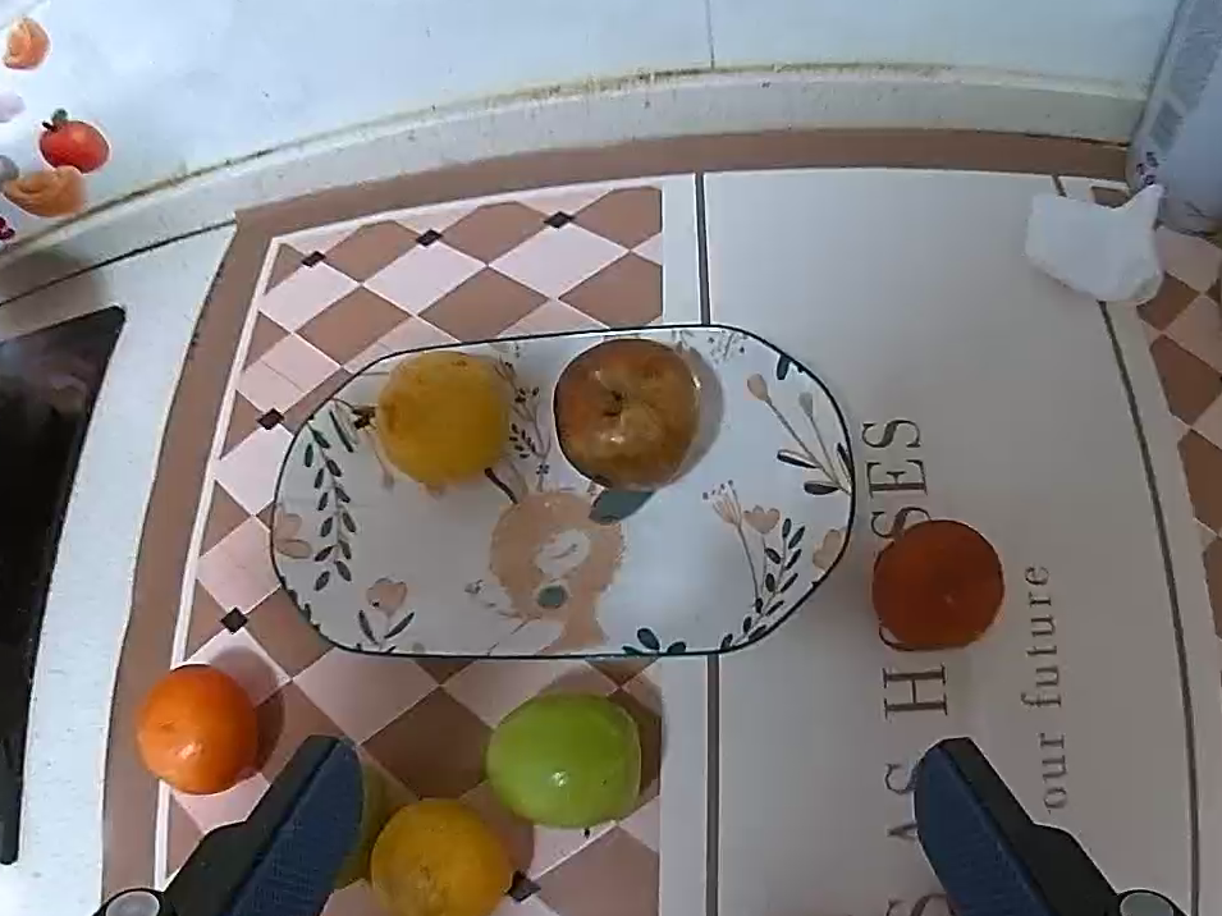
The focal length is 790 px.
Q1. Would the crumpled tissue mostly fit inside a crop of the image's left half?
A1. No

Q2. With y measured upward from the image's bottom edge, which of the darker orange at [937, 585] or the yellow citrus comes first when sorting by y ascending?
A2. The darker orange

Q3. Which has fewer pixel columns between it and the image's right edge: the brownish apple or the crumpled tissue?
A3. The crumpled tissue

Q4. Asked which side of the brownish apple the darker orange at [937, 585] is on, which answer would be a lie, right or left?
A4. Left

